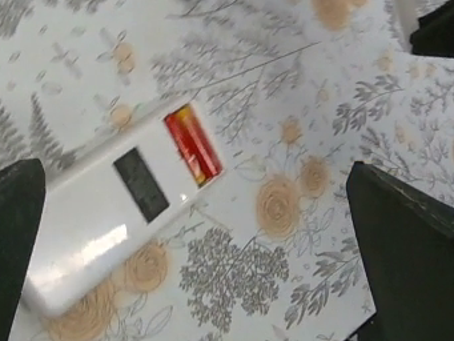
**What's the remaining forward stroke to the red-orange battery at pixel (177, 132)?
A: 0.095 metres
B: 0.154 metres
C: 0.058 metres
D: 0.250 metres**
A

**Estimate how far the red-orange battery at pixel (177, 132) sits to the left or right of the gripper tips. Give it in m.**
0.012 metres to the left

